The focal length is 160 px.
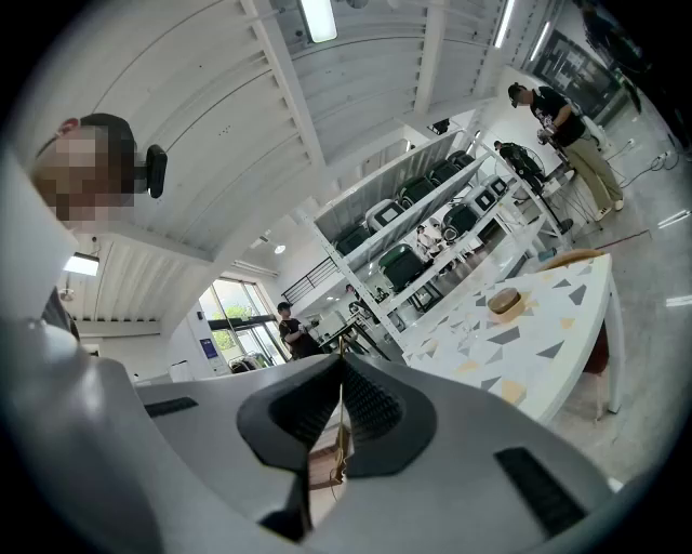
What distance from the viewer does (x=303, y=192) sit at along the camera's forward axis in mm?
2069

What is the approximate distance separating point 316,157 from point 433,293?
310.2 cm

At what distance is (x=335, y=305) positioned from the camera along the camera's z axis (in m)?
6.410

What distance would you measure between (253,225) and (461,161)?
8.437 ft

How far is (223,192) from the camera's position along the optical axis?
146.9 centimetres

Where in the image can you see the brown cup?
[504, 301]

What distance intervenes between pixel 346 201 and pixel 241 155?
1.247m

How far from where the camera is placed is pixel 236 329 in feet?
14.501

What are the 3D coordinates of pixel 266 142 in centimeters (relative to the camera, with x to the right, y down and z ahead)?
(-83.8, -140.0, 134.8)

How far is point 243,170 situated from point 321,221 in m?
1.148

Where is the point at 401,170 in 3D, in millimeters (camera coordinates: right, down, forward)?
(539, -1012, 1386)

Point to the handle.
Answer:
[343,420]

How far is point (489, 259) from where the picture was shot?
1.441 metres

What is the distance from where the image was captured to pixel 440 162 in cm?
125.3

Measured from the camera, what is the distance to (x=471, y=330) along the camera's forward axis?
560 millimetres

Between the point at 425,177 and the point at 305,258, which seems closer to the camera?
the point at 425,177

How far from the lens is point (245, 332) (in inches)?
188.57

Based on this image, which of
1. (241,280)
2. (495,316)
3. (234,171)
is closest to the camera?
(495,316)

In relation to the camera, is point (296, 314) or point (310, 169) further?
point (296, 314)
